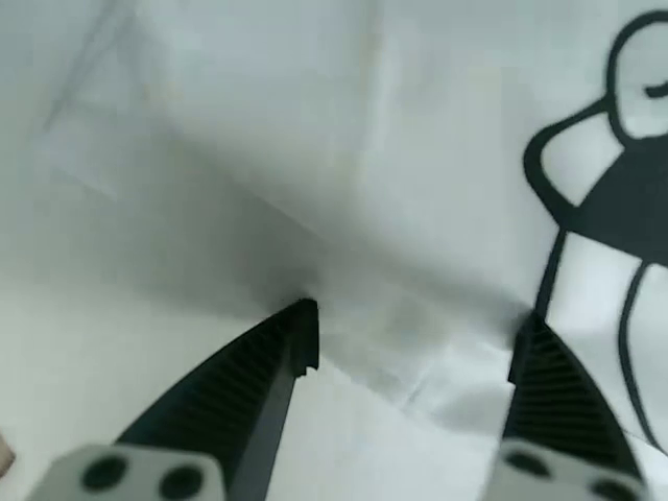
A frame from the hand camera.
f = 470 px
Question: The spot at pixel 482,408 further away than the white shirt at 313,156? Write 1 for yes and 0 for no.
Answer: 1

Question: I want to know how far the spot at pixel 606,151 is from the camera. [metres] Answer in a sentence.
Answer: The z-distance from the camera to the spot at pixel 606,151 is 0.120 metres.

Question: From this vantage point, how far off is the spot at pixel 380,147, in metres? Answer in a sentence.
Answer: In this image, the depth of the spot at pixel 380,147 is roughly 0.118 metres.

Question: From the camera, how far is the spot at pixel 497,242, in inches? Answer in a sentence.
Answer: From where the picture was taken, the spot at pixel 497,242 is about 5.0 inches away.

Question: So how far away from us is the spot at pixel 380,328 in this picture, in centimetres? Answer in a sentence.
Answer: From the viewpoint of this photo, the spot at pixel 380,328 is 13.7 centimetres away.

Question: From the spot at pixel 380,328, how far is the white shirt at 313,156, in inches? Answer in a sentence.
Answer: The 3D distance between the spot at pixel 380,328 and the white shirt at 313,156 comes to 2.1 inches.

